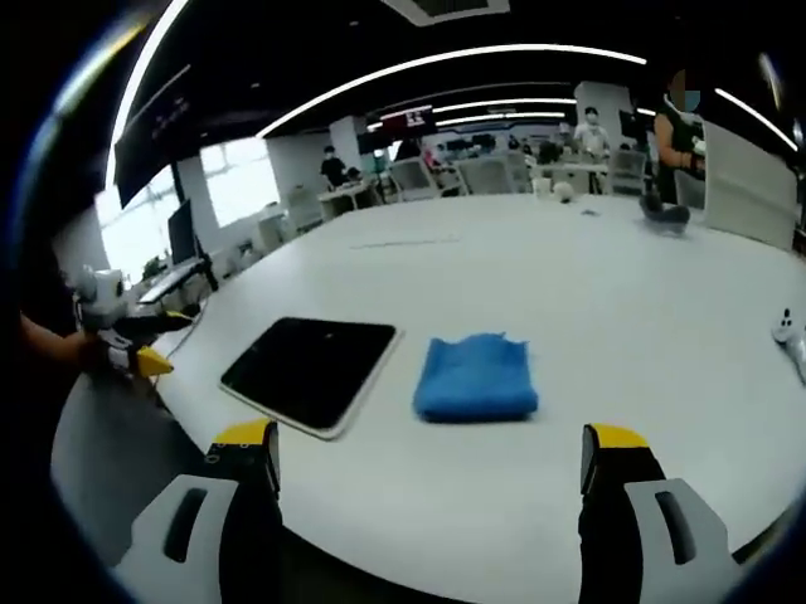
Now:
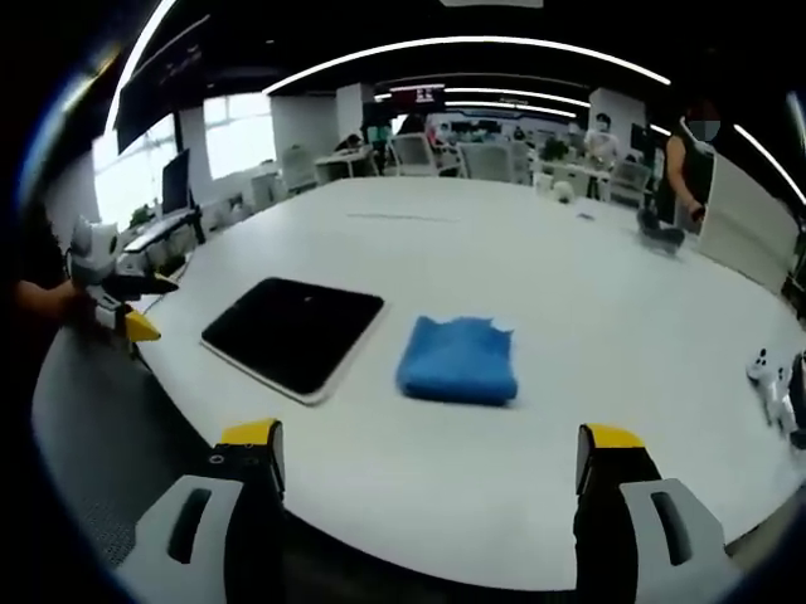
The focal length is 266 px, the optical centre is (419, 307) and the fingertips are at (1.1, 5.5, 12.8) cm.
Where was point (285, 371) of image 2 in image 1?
[304, 409]
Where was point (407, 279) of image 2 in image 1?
[418, 304]
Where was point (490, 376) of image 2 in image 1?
[508, 392]
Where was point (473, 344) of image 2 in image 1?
[487, 361]
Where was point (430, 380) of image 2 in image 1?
[447, 403]
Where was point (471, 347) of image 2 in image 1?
[486, 364]
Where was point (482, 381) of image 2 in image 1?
[500, 398]
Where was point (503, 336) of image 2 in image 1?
[517, 348]
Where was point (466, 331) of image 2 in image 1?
[479, 348]
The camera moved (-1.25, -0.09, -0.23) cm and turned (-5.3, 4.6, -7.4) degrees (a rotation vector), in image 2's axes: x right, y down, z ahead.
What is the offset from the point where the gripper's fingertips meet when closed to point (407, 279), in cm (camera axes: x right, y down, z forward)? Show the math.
Same point in image 1: (418, 304)
Lens distortion: too large to triangulate
Depth ≈ 36.6 cm
Right of the camera = (x − centre x) × depth ÷ focal length = (407 − 419) × 36.6 ÷ 266 = -1.7 cm
Down from the camera = (y − centre y) × depth ÷ focal length = (279 − 307) × 36.6 ÷ 266 = -3.9 cm
From the fingertips = (right, down, depth) − fingertips = (-1.7, -3.9, 36.6) − (1.1, 5.5, 12.8) = (-2.8, -9.4, 23.8) cm
Between the fingers? no
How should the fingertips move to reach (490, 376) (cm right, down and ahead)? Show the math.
Same point in image 1: (508, 392)
Lens distortion: too large to triangulate
Depth ≈ 20.4 cm
Right of the camera ≈ 5.8 cm
Down from the camera ≈ 5.6 cm
From the fingertips = (right, down, depth) − fingertips = (5.8, 5.6, 20.4) − (1.1, 5.5, 12.8) = (4.7, 0.1, 7.6) cm
Between the fingers? no
